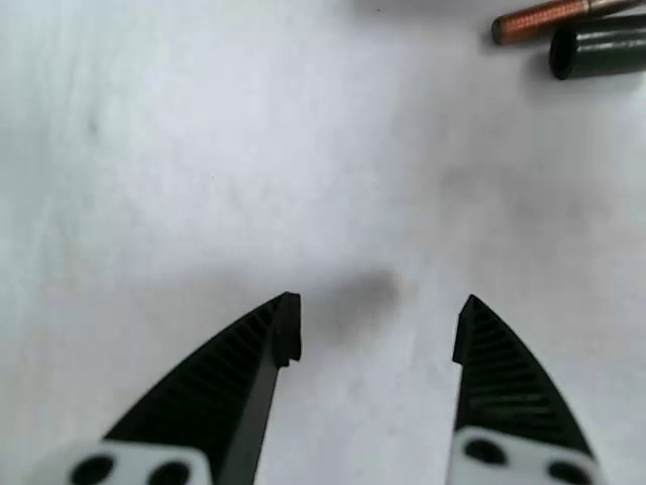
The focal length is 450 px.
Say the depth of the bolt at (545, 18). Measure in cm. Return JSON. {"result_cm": 15.6}
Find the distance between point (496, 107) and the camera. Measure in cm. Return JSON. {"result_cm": 16.2}
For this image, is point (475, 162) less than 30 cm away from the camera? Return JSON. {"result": true}
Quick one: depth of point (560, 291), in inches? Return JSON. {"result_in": 5.9}
